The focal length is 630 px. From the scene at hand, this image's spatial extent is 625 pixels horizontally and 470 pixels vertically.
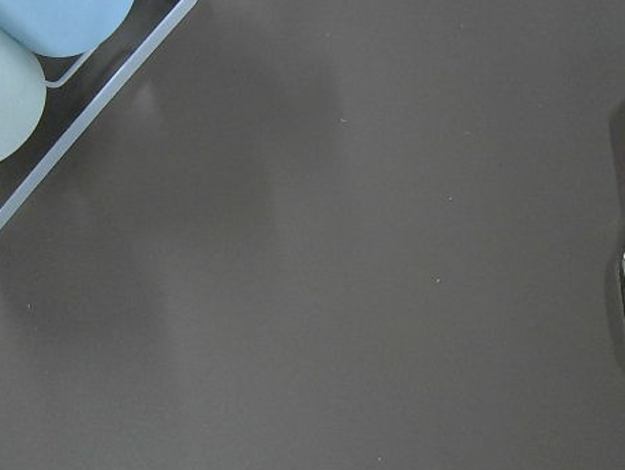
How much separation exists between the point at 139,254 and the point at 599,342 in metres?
0.276

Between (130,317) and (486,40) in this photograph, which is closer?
(486,40)

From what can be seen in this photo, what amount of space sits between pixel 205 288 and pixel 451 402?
0.160 meters

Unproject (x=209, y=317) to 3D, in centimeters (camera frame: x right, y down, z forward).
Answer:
(-6.2, 5.0, 38.8)

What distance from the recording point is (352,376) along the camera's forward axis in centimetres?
37.6

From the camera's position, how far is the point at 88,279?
1.306 ft

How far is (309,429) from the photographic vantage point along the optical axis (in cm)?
37.9

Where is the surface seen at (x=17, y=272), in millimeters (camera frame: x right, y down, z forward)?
(-183, 23, 404)

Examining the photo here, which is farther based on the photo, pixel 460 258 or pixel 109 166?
pixel 109 166

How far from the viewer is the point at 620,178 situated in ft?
1.168

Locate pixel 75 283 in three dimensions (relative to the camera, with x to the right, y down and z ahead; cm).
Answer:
(-14.5, 3.0, 39.9)

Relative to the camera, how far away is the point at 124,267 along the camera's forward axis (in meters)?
0.395

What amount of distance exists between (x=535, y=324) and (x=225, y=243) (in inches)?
7.41

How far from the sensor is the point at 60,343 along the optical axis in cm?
40.0

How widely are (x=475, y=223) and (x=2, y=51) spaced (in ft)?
0.843

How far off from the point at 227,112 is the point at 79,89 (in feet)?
0.305

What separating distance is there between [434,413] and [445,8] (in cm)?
23.8

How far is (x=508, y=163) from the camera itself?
1.195 ft

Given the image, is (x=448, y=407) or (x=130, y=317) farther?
(x=130, y=317)

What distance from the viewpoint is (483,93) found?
0.366 metres

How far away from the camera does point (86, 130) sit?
399 mm
